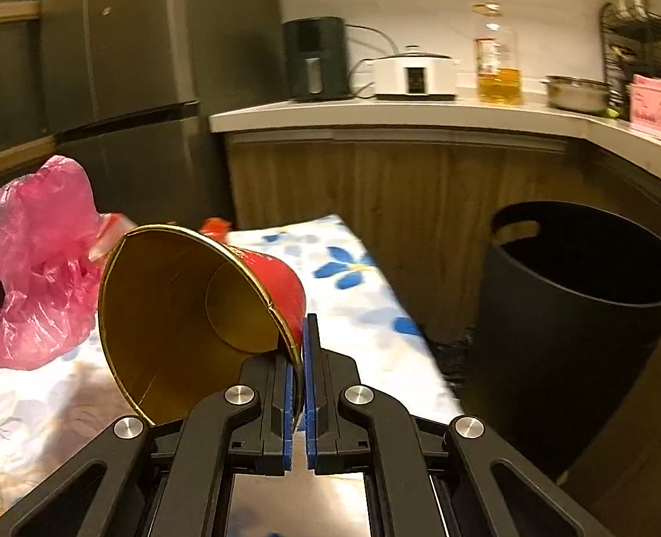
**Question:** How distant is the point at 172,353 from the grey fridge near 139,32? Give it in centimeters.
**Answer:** 96 cm

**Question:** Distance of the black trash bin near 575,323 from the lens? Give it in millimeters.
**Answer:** 211 mm

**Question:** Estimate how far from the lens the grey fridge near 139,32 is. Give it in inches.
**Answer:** 27 in

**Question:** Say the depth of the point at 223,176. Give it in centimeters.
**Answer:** 98 cm

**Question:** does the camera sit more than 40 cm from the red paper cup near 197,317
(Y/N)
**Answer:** N

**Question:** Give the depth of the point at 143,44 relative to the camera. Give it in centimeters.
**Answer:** 70 cm

